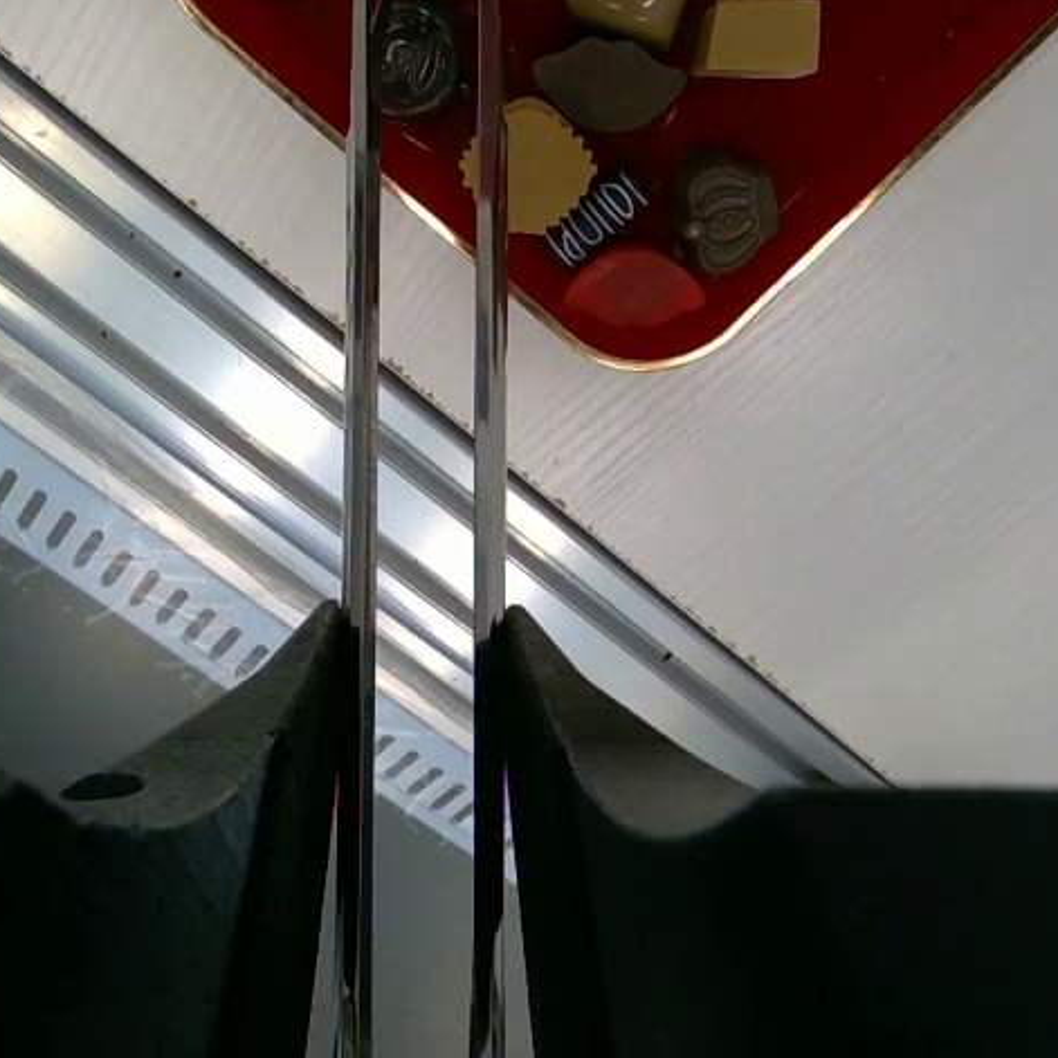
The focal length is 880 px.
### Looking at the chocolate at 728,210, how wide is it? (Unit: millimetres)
23

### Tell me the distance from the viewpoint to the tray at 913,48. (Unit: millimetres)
196

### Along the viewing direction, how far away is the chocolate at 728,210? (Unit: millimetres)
203

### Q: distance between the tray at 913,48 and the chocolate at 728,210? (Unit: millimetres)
53

